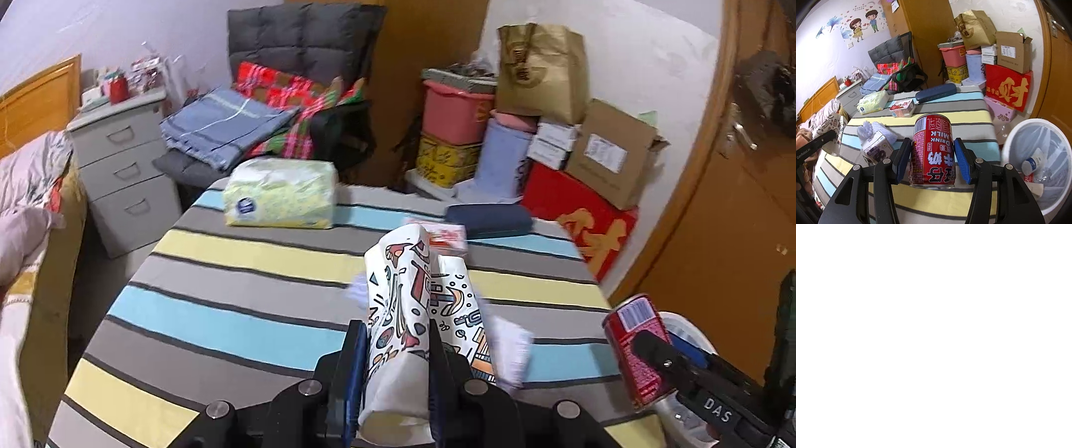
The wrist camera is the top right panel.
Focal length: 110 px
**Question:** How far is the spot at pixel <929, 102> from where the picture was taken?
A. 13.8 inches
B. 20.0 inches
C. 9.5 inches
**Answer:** A

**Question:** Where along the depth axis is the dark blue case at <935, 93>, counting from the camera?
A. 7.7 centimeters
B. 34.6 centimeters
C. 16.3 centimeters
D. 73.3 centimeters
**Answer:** B

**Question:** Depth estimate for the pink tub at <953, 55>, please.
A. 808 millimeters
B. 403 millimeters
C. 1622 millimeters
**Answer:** A

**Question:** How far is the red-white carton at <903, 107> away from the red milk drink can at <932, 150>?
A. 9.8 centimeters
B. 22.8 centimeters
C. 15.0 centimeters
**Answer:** B

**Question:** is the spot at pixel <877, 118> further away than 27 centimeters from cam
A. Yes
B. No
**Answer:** A

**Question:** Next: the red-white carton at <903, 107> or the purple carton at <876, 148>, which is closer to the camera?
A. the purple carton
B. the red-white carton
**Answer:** A

